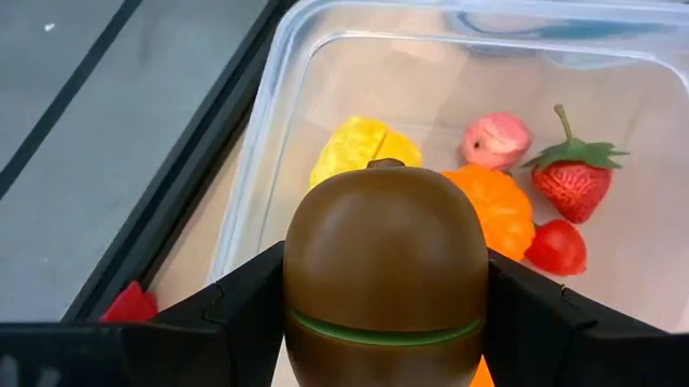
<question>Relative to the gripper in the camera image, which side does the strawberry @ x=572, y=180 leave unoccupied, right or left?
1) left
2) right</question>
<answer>1) left</answer>
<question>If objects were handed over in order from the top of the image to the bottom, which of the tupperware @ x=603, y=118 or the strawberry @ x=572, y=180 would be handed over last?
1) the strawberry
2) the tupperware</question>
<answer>1) the strawberry</answer>
